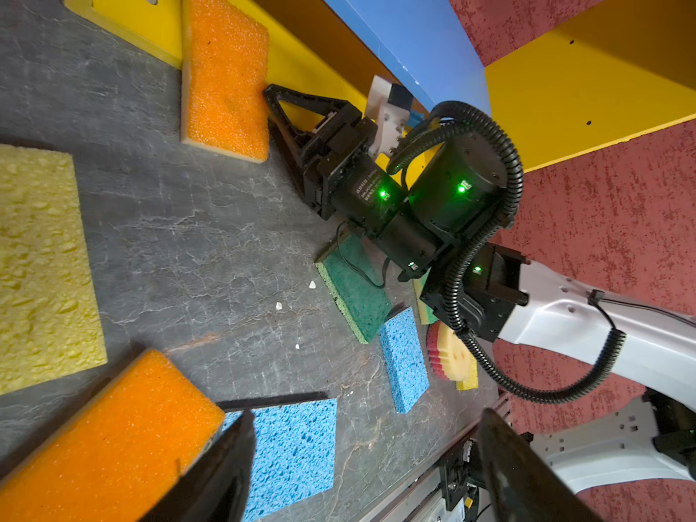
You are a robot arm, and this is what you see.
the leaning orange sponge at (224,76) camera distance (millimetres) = 260
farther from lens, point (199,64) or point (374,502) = point (374,502)
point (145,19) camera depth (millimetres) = 235
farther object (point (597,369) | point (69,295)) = point (597,369)
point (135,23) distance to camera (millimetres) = 230
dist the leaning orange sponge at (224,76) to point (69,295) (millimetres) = 192
